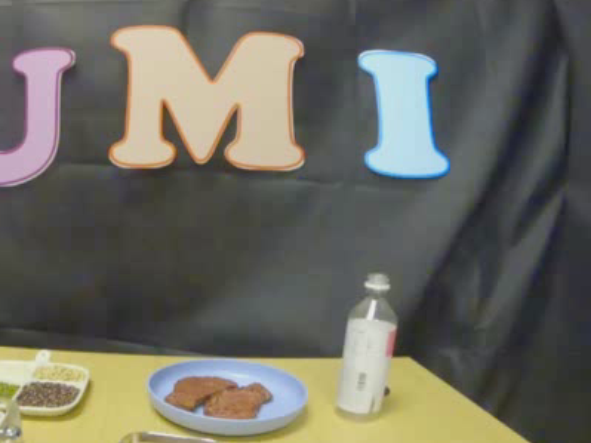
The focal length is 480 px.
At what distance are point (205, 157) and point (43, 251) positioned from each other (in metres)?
0.349

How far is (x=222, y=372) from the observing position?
656 mm

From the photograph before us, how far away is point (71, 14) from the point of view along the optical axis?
0.790m

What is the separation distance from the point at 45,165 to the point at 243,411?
0.596 metres

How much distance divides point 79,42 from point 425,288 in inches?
33.29

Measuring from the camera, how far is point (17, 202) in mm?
770

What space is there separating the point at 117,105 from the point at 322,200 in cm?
41.6

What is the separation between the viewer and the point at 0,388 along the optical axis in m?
0.490

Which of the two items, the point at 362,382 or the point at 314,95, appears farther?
the point at 314,95

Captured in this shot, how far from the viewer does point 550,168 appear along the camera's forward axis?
3.267ft

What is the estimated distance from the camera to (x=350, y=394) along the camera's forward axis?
57.6 cm

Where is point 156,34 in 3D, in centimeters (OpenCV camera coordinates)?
(-23.2, -41.1, 82.6)

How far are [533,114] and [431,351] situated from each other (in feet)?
2.152

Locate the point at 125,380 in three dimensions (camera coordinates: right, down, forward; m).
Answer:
(-0.230, 0.248, 0.602)

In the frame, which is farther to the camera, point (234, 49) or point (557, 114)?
point (557, 114)

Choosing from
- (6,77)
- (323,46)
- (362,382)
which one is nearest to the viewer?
(362,382)

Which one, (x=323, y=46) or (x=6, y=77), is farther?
(x=323, y=46)

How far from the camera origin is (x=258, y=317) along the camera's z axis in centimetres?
87.1

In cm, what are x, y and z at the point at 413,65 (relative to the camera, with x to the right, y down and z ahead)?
(25.9, -37.1, 94.3)

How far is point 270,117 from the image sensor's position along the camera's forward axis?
87.5cm

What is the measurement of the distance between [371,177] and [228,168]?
0.267 metres

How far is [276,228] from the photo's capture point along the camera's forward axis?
2.878ft

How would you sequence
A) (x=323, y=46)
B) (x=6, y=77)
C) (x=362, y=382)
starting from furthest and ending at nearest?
(x=323, y=46) > (x=6, y=77) > (x=362, y=382)
